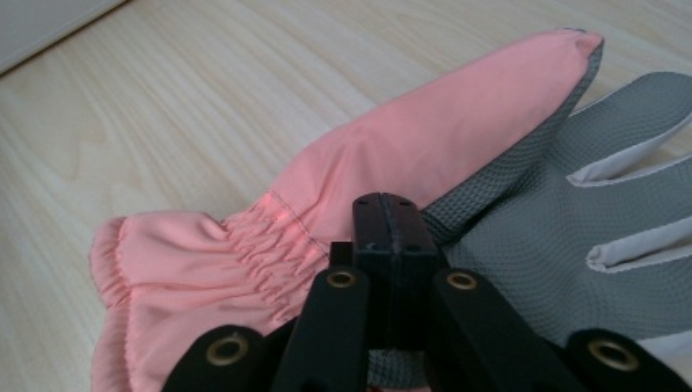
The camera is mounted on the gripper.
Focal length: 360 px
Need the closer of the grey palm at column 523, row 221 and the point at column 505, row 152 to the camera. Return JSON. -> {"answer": "point at column 505, row 152"}
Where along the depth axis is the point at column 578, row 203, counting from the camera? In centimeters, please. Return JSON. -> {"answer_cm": 11}
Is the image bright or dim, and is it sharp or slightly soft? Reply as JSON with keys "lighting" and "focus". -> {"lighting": "dim", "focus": "slightly soft"}
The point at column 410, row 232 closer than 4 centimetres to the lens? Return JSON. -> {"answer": false}
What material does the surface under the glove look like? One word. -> Wood
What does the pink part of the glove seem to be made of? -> Smooth woven fabric
